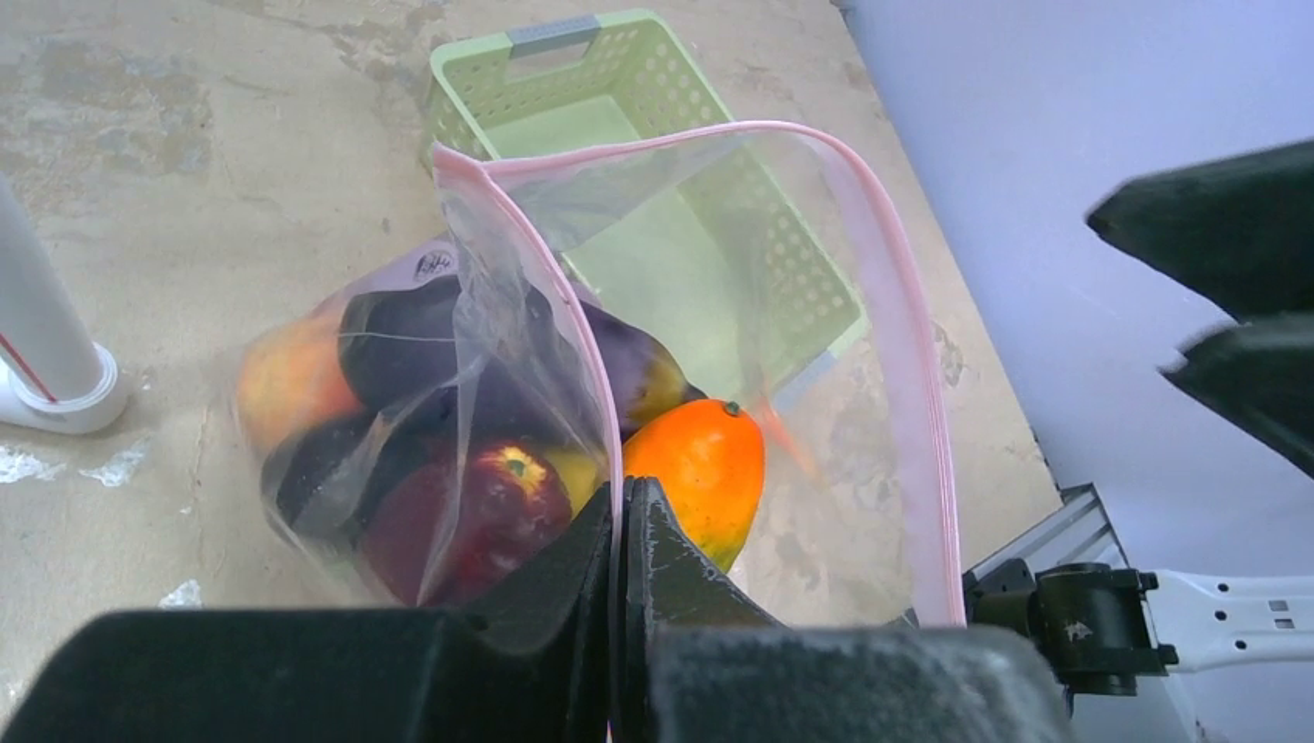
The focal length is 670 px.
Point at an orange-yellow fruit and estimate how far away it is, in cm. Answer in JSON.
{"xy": [699, 448], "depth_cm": 23.0}
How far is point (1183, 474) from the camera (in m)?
0.686
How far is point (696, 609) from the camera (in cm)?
7.8
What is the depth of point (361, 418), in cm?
24.5
